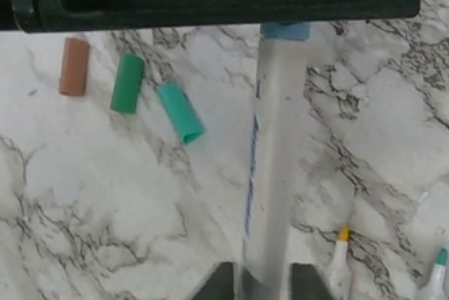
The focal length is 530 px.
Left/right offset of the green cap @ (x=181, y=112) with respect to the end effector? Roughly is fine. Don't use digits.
Left: five centimetres.
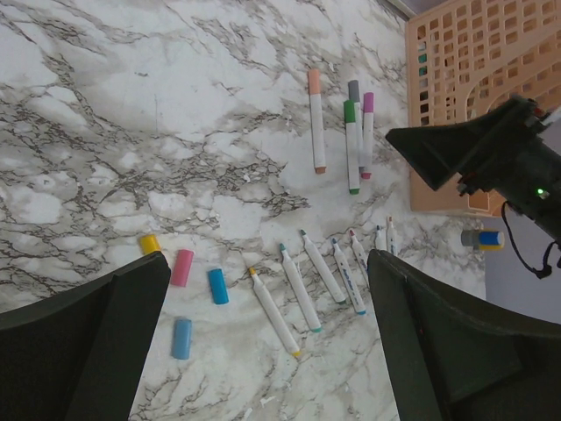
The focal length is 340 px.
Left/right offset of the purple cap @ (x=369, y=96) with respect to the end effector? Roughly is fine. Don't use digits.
Right: thirteen centimetres.
